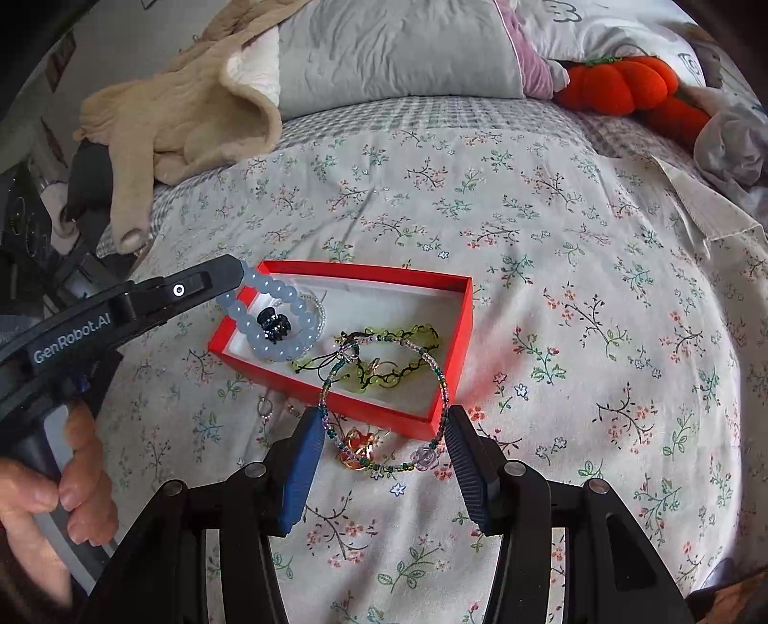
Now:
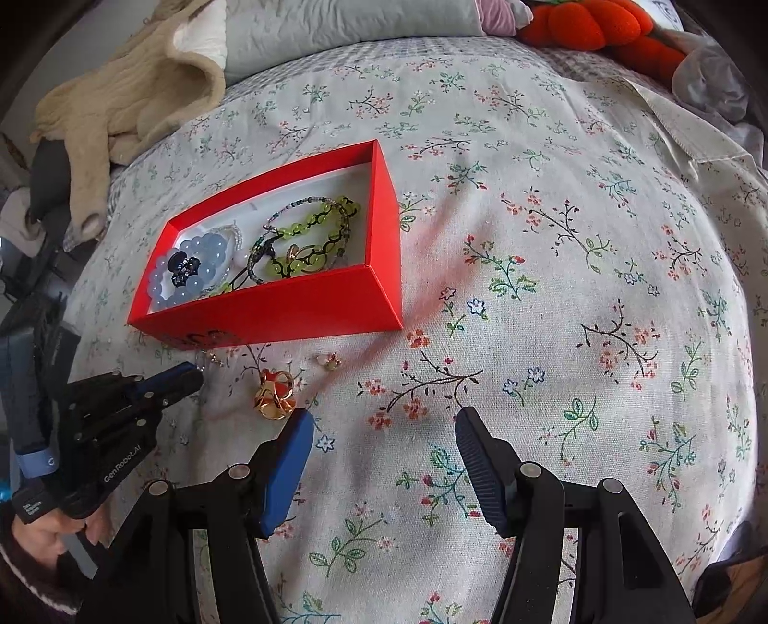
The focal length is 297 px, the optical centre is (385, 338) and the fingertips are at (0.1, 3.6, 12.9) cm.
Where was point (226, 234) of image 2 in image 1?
[310, 304]
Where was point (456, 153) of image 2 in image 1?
[508, 244]
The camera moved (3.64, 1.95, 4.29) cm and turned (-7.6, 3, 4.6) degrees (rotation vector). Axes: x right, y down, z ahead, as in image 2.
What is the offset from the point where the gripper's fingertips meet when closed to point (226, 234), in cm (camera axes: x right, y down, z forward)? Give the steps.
Match in image 1: (310, 304)
Lens distortion: too large to triangulate
Depth by eye ~ 17.2 cm
Right of the camera ~ -10.8 cm
Down from the camera ~ -7.1 cm
Offset = (right, down, depth) - fingertips = (-10.8, -7.1, 17.2) - (0.1, 3.6, 12.9) = (-10.9, -10.7, 4.3) cm
Is that point where the fingertips would close? no
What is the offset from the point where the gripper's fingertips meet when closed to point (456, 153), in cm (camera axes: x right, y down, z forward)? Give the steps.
Match in image 1: (508, 244)
Lens distortion: too large to triangulate
Depth by eye ~ 20.1 cm
Right of the camera ~ 5.8 cm
Down from the camera ~ -14.9 cm
Offset = (right, down, depth) - fingertips = (5.8, -14.9, 20.1) - (0.1, 3.6, 12.9) = (5.7, -18.5, 7.2) cm
Is that point where the fingertips would close? no
